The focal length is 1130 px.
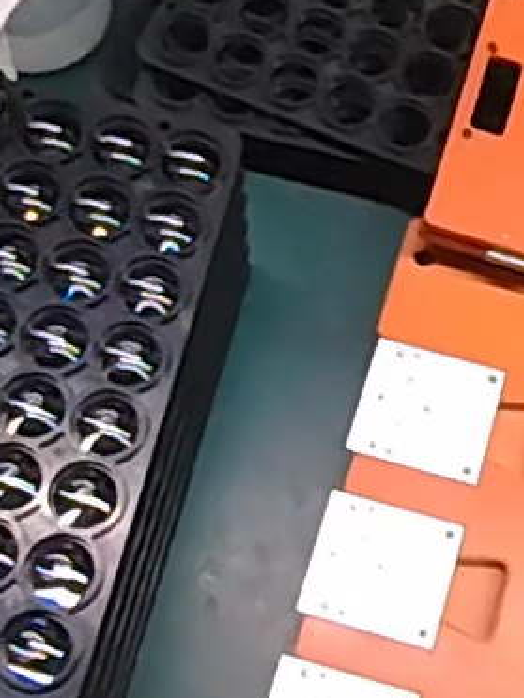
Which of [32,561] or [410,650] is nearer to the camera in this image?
[32,561]

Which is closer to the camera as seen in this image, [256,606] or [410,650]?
[410,650]

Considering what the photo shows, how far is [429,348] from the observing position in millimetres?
411

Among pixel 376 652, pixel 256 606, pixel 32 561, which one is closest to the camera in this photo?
pixel 32 561

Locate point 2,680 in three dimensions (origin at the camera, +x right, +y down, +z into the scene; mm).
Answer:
(-74, 95, 317)

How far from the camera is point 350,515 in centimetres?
38.6

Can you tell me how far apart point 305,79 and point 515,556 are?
0.683ft

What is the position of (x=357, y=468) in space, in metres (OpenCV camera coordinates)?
(0.033, 0.042, 0.393)

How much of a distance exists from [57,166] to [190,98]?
9.7 cm

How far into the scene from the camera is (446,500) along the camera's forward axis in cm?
38.8

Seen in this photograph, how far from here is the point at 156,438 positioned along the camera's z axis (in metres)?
0.346

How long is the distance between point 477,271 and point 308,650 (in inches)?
6.05

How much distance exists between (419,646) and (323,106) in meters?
0.212

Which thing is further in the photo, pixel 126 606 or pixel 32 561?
pixel 126 606

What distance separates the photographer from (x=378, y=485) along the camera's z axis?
15.39 inches

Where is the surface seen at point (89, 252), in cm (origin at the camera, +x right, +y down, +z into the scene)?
(-5.5, -3.0, 37.3)

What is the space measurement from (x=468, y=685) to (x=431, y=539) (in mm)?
52

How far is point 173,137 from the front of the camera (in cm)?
38.7

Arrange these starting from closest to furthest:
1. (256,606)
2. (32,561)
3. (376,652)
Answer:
(32,561), (376,652), (256,606)

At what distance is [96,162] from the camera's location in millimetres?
384

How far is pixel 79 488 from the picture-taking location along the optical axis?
33.7 centimetres

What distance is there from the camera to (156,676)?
1.301 ft

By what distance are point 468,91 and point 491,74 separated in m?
0.011
